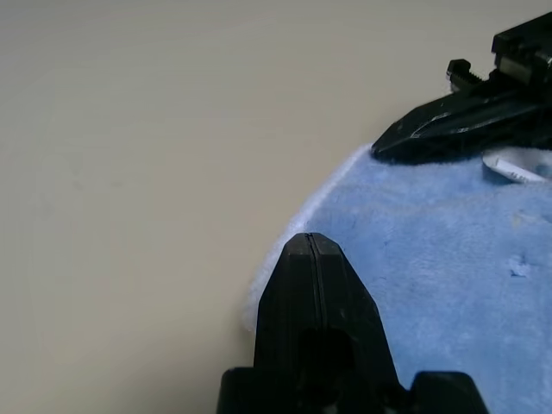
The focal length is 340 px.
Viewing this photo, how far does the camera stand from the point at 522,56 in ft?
0.557

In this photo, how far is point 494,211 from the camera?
0.143 m

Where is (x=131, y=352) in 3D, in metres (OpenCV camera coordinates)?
(-0.069, 0.069, 0.162)

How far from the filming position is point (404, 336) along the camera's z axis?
11.8 cm

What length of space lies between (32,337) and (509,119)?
26.8 cm

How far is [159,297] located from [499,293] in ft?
0.519

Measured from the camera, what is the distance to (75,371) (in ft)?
0.519

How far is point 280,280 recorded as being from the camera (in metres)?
0.095

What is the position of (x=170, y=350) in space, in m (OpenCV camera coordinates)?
(-0.050, 0.067, 0.161)

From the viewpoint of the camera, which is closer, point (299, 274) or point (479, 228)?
point (299, 274)

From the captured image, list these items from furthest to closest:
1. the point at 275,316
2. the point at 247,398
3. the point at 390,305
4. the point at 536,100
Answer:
the point at 536,100 > the point at 390,305 > the point at 275,316 > the point at 247,398

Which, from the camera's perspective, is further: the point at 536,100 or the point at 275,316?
the point at 536,100

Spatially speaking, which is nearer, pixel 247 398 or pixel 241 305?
pixel 247 398

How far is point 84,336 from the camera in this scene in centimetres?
17.0

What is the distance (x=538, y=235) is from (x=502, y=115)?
0.070m

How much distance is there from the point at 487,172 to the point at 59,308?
9.55 inches

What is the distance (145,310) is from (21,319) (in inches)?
2.61

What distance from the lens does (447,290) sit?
0.128 metres

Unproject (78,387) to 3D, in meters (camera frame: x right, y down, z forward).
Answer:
(-0.090, 0.081, 0.153)

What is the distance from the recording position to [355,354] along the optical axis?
7.0cm

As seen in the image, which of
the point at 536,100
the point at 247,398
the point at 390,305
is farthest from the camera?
the point at 536,100

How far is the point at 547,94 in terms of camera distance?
16.8 cm

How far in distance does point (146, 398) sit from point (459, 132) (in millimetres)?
199
